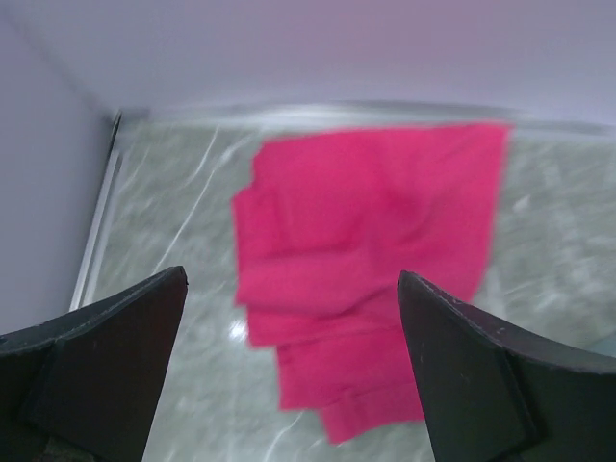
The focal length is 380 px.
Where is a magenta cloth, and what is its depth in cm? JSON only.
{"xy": [341, 211], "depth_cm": 42.7}
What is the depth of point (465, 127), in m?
0.413
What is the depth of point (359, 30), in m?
0.362
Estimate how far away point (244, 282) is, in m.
0.368
